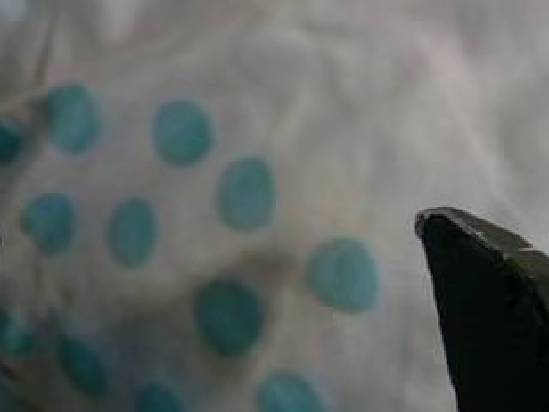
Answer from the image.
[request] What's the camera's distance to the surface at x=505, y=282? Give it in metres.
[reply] ~0.093 m.
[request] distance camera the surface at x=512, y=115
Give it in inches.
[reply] ~6.0 in.
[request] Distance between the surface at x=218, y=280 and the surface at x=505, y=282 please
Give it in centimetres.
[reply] ~7.9 cm.
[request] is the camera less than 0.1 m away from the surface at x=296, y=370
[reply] No.
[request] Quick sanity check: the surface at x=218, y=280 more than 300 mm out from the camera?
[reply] No.
